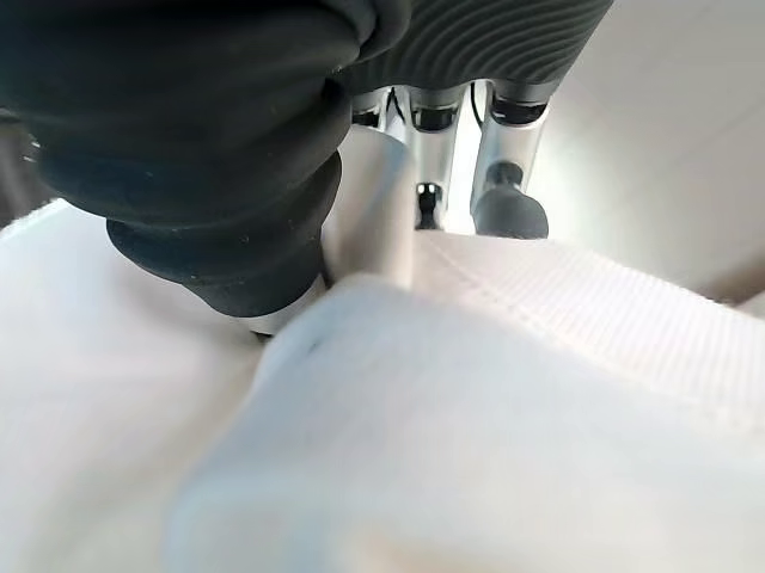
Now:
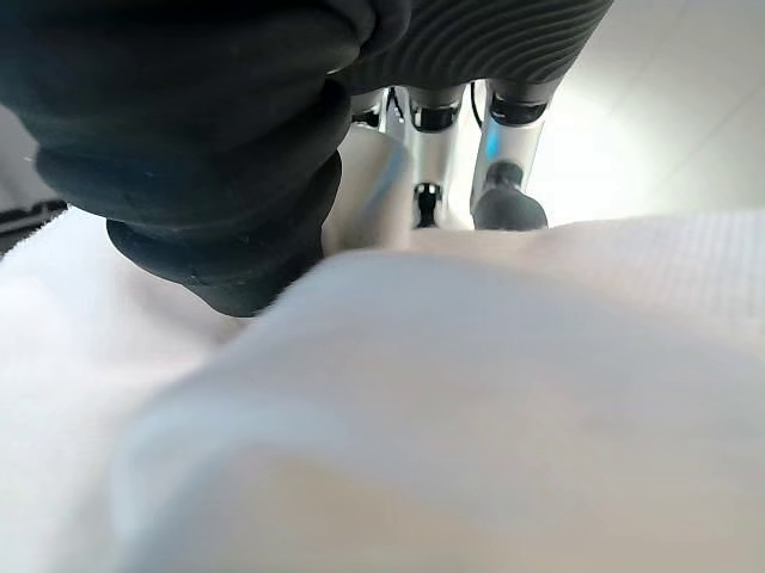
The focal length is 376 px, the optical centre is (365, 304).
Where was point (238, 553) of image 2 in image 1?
out of view
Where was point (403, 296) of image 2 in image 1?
[161, 385]
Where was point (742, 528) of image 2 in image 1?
out of view
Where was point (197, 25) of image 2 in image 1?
on the gripper
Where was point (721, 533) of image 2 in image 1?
out of view
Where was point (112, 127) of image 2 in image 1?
on the gripper
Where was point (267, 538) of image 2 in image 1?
out of view
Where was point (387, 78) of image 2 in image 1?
on the gripper
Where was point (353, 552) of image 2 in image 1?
out of view
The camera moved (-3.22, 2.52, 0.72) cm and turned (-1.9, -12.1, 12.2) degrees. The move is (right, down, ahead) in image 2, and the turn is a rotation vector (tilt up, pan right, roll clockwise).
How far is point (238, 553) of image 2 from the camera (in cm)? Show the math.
Same point in image 1: out of view, so can't triangulate
Estimated depth ≈ 6.9 cm
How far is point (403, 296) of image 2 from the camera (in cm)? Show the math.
Same point in image 1: (161, 385)
Lens distortion: small
Without the rotation = (161, 385) rotated by (1.9, 12.1, -12.2) degrees = (273, 396)
Parallax in x = 273 - 403 = -130 px
Pixels from centre = 273 - 365 = -92 px
Depth = (focal length × move right - pixels from centre × move ahead) / parallax = (376 × (-3.22) - (-92) × 0.72) / (-130) = (-1210.72 - (-66.24)) / (-130) = -1144.48 / (-130) = 8.8 cm
